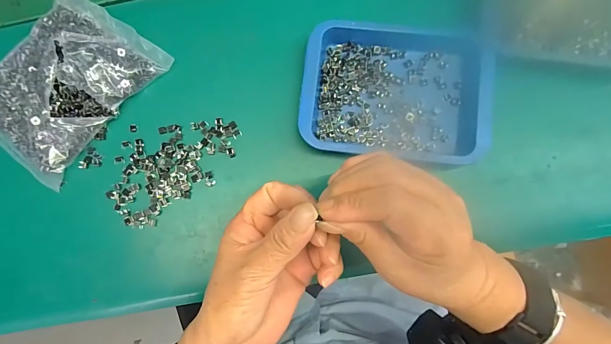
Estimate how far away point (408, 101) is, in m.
0.292
